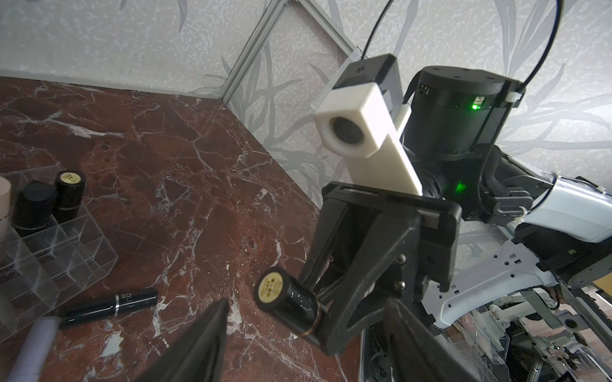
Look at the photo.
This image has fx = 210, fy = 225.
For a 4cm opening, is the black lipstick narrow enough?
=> yep
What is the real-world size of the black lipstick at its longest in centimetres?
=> 3.5cm
